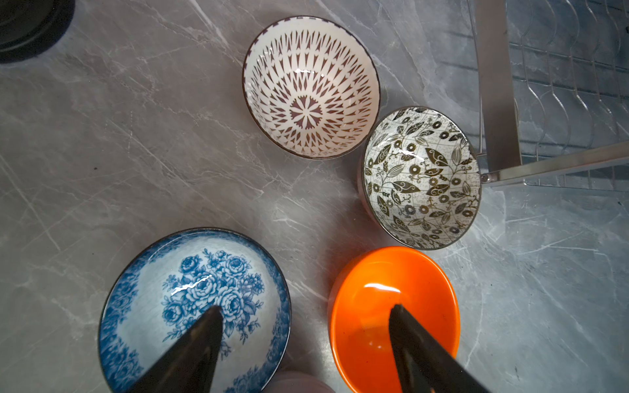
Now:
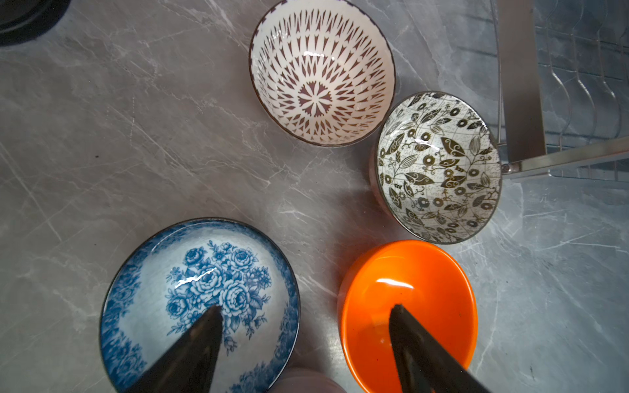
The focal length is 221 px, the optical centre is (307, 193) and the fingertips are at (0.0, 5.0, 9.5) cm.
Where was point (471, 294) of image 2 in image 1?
[454, 297]
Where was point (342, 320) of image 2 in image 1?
[331, 324]
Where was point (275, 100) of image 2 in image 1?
[267, 113]
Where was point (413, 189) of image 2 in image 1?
[400, 197]
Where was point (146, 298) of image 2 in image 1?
[143, 305]
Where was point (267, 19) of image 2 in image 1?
[260, 40]
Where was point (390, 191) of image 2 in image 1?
[378, 199]
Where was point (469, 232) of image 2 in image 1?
[451, 238]
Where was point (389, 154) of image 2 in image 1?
[377, 164]
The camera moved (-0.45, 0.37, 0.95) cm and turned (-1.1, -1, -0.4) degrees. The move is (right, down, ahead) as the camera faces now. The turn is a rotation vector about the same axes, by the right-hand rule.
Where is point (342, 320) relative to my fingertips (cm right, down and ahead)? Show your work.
Match in image 1: (331, 324)
Lens distortion: small
With the camera's turn undone = (331, 324) rotated by (1.1, 1, 0.4) degrees = (334, 319)
Disparity in x = 334 - 342 = -8 px, too small to triangulate
Estimated depth ~ 15.1 cm
Right of the camera ~ 2.4 cm
Down from the camera ~ 8.2 cm
Offset = (right, down, depth) - fingertips = (2.4, 8.2, 15.1) - (0.0, 5.0, 9.5) = (2.4, 3.2, 5.6) cm
Between the fingers? no
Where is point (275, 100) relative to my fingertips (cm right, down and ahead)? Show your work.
Match in image 1: (267, 113)
Lens distortion: small
With the camera's turn undone = (267, 113) rotated by (1.1, 1, 0.4) degrees = (271, 108)
Disparity in y = 108 - 100 = 8 px, too small to triangulate
Estimated depth ~ 19.0 cm
Right of the camera ~ -2.8 cm
Down from the camera ~ -7.5 cm
Offset = (right, down, depth) - fingertips = (-2.8, -7.5, 19.0) - (0.0, 5.0, 9.5) = (-2.8, -12.5, 9.5) cm
Between the fingers? no
